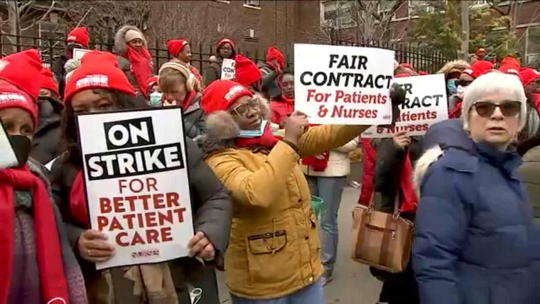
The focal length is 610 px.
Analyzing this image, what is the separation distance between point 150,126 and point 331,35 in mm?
11285

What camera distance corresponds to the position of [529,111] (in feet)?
15.4

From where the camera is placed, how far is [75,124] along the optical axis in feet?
7.82

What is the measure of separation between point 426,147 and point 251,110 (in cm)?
90

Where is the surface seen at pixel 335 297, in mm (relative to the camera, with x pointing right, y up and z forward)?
(597, -1329, 5586)

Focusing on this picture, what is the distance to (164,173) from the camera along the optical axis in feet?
7.80

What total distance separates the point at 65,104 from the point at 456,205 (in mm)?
1687

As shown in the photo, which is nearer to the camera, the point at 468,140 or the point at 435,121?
the point at 468,140

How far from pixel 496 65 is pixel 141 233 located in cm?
1046

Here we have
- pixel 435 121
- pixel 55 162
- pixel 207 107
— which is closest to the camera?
pixel 55 162

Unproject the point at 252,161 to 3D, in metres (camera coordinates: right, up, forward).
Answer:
(-0.09, -0.05, 3.02)

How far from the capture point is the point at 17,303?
83.4 inches

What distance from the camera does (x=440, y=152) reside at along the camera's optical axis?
2613mm

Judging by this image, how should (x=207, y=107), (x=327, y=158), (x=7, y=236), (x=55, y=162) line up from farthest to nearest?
(x=327, y=158)
(x=207, y=107)
(x=55, y=162)
(x=7, y=236)

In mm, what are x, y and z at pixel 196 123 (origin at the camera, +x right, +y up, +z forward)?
(-557, 216, 4637)

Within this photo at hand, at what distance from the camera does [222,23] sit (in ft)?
71.4

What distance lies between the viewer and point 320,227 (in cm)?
591

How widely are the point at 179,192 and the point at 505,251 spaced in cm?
131

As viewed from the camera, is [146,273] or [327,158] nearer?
[146,273]

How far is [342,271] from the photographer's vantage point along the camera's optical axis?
626 cm

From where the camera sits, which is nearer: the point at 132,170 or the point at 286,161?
the point at 132,170

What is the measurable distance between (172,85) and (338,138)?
181cm

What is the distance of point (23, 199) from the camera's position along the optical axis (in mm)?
2172
